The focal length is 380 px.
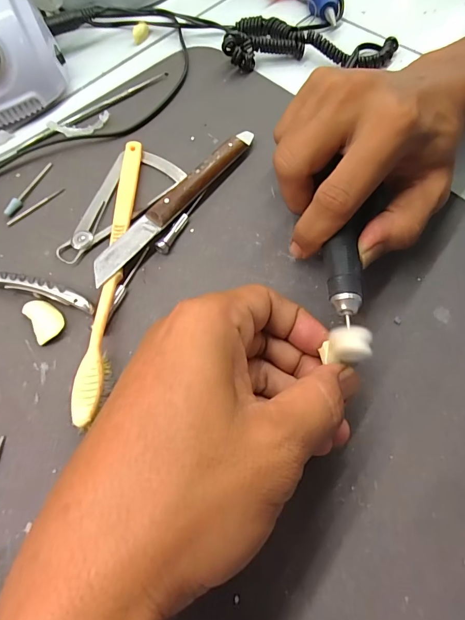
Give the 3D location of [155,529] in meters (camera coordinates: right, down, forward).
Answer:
(-0.021, 0.057, 0.117)

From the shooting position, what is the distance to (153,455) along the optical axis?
0.412 ft

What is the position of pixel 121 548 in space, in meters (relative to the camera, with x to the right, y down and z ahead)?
(-0.029, 0.060, 0.115)

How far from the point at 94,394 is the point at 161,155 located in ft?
0.550

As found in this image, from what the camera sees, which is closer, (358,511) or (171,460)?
(171,460)

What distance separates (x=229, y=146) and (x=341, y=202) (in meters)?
0.109

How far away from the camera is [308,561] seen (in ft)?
0.623

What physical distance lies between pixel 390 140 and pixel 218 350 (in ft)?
0.420

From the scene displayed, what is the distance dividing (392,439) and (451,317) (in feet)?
0.258

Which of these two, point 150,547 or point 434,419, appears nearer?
point 150,547

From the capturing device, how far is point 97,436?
0.134 meters

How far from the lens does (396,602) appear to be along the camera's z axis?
0.613 feet

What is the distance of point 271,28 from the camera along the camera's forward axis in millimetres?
295

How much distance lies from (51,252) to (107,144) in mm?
94

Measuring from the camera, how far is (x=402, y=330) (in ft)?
0.724

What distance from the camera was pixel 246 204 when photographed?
0.249 m

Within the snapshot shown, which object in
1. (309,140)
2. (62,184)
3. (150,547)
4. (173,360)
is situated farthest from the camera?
(62,184)

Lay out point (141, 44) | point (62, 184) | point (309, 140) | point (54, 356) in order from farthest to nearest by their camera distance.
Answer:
point (141, 44), point (62, 184), point (54, 356), point (309, 140)

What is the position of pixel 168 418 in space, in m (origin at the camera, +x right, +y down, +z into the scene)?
(-0.020, 0.032, 0.130)

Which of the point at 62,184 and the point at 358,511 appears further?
the point at 62,184

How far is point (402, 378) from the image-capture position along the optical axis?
0.213 m

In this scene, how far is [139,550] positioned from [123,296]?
0.460 ft

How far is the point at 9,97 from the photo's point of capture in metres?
0.255
